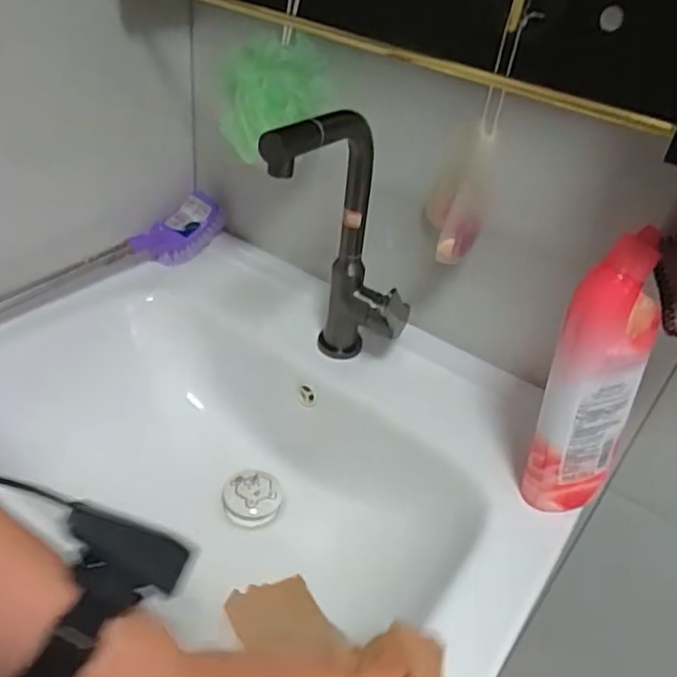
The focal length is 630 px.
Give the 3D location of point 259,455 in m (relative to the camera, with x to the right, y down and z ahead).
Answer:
(-0.091, 0.136, 0.732)

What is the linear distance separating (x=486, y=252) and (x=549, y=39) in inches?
8.40

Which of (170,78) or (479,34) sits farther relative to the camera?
(170,78)

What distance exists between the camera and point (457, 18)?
57.8 cm

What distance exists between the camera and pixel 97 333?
0.732 meters

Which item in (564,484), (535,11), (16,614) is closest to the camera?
(16,614)

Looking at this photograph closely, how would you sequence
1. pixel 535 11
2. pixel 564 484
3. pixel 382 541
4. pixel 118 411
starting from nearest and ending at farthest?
pixel 535 11, pixel 564 484, pixel 382 541, pixel 118 411

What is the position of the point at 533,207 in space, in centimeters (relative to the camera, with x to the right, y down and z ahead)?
(18.5, -12.4, 59.9)

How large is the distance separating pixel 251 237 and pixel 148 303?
18.0cm

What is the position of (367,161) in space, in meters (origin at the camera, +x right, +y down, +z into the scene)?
(0.026, -0.158, 0.565)

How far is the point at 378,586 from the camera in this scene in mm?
629

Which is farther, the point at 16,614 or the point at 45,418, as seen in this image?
the point at 45,418

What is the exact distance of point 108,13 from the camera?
68.3 cm

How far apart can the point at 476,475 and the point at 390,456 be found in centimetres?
10.3

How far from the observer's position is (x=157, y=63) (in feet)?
2.440

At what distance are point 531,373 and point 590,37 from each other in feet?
1.087

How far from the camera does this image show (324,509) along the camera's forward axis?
0.696m

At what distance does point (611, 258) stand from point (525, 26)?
0.200 m

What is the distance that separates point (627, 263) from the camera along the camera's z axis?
1.458 feet

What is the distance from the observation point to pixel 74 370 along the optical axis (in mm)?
712

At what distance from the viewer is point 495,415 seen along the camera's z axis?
2.194 feet

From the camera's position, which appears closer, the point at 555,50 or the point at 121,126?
the point at 555,50

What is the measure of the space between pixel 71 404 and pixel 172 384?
0.111 m
